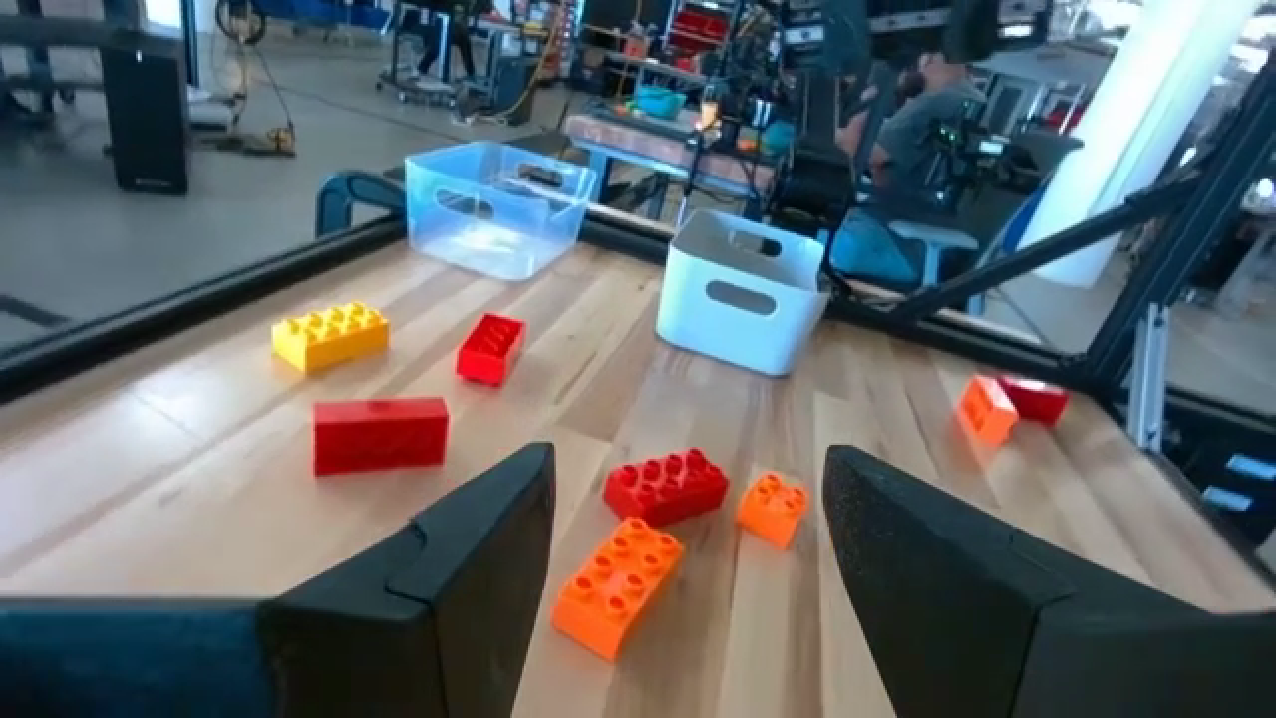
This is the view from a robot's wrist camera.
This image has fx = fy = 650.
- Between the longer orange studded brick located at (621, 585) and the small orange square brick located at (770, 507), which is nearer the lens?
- The longer orange studded brick
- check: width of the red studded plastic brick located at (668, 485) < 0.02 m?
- No
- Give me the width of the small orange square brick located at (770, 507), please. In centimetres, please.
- Approximately 3.4 cm
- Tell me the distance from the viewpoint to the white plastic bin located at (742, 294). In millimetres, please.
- Approximately 533 mm
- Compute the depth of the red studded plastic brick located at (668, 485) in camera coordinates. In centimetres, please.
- Approximately 34.6 cm
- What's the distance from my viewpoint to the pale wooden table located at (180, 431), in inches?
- Approximately 12.6 in
